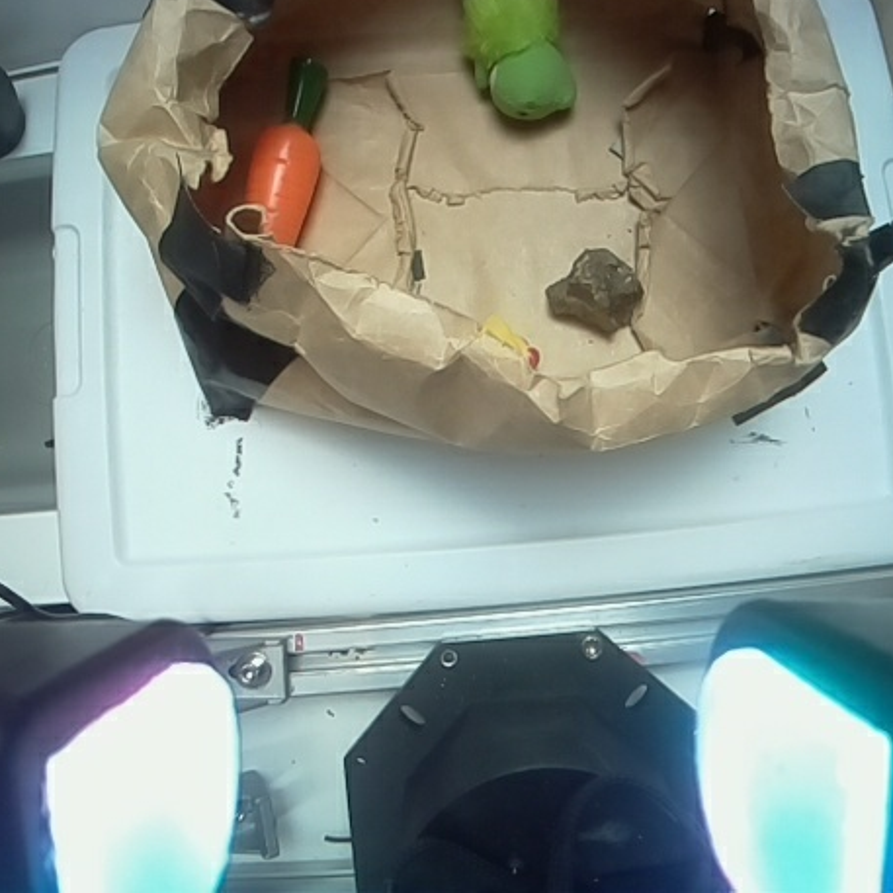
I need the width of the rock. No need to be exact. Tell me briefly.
Just about 0.04 metres.
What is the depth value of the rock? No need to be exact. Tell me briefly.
That's 0.29 metres.
